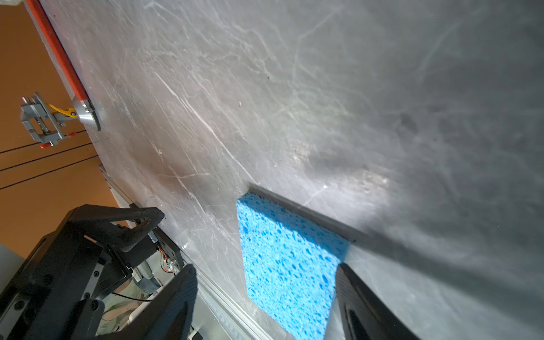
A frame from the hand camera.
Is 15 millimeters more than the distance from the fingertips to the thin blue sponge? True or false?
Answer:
False.
